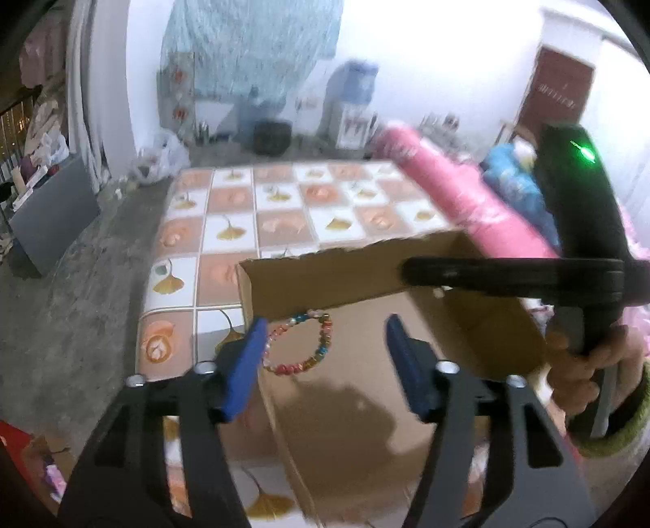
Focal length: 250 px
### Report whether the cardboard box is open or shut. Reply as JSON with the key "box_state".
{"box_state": "open"}

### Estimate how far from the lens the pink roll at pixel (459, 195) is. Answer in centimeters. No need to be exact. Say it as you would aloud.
Fifty-six centimetres.

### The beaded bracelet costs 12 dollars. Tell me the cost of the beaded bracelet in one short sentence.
The beaded bracelet costs 12 dollars.

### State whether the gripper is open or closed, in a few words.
The gripper is open.

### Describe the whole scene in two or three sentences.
A gripper with blue-tipped jaws is over a cardboard box on a surface with a tiled pattern of leaves and cups, and a colourful beaded bracelet is near the jaws. On the right, a hand holds a black device with a green light. Behind are a grey floor, white walls, a light blue cloth hanging up and a pink bundle.

